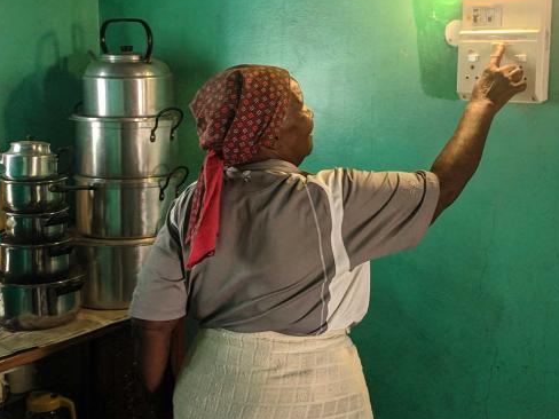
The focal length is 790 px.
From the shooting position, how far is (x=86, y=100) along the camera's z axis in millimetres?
2163

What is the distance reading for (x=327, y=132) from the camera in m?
2.02

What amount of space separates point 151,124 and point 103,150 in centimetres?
15

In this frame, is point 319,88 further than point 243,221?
Yes

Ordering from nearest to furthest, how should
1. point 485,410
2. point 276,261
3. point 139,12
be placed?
1. point 276,261
2. point 485,410
3. point 139,12

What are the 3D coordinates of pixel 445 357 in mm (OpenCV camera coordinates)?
(394, 353, 1901)

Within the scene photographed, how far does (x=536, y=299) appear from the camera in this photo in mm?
1755

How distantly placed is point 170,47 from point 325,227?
1.08 meters

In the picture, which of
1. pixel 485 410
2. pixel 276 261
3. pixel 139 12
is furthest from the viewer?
pixel 139 12

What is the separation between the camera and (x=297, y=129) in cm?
155

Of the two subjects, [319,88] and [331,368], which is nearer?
[331,368]

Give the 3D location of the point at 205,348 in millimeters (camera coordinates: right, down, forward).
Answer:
(-148, 279, 1599)

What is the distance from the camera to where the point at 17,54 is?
228 centimetres

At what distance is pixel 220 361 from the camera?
1562 millimetres

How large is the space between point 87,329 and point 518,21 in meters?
1.27

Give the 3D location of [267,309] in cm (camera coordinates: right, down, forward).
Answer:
(-2, 19, 149)

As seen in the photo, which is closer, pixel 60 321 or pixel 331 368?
pixel 331 368

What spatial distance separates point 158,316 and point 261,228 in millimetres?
303

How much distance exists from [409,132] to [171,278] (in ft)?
2.25

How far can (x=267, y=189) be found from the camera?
4.78 ft

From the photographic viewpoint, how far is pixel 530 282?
1757 mm

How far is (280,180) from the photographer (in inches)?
57.4

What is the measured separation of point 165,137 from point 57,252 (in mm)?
425
